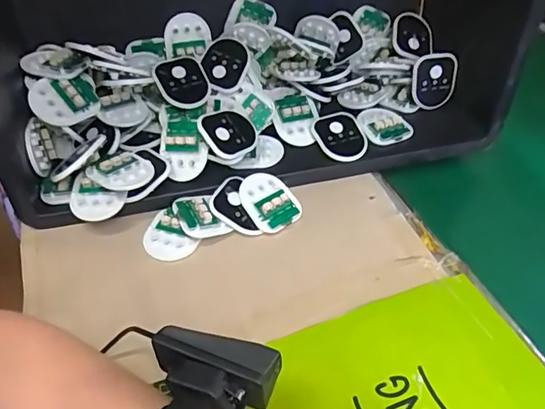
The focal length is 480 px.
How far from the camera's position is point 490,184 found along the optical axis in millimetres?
584

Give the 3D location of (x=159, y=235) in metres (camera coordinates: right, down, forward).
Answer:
(-0.100, 0.027, 0.426)

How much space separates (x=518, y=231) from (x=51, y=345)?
21.57 inches

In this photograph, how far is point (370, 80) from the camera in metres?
0.559

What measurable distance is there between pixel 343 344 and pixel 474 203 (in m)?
0.315

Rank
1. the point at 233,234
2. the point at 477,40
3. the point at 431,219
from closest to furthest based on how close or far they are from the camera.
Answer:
the point at 233,234
the point at 477,40
the point at 431,219

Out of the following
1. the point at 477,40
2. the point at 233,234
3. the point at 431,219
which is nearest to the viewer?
the point at 233,234

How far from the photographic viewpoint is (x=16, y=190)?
42.0 centimetres

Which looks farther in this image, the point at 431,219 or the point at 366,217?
the point at 431,219

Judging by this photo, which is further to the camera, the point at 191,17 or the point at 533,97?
the point at 533,97

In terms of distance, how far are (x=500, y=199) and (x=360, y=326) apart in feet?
1.079

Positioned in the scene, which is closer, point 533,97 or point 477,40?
point 477,40

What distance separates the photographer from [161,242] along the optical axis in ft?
1.383

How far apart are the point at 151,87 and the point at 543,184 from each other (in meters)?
0.483

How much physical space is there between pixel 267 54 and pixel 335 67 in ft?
0.269

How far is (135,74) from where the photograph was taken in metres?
0.465

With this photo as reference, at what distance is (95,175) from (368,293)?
0.840 feet

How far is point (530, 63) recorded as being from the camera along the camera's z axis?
67.0 cm

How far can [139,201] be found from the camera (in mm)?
443

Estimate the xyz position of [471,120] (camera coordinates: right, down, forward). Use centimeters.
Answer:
(21.5, -9.1, 52.3)

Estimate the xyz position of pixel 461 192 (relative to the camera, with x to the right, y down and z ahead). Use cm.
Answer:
(22.4, -1.4, 57.4)

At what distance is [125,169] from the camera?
0.432 meters

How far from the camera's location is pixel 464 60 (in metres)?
0.531
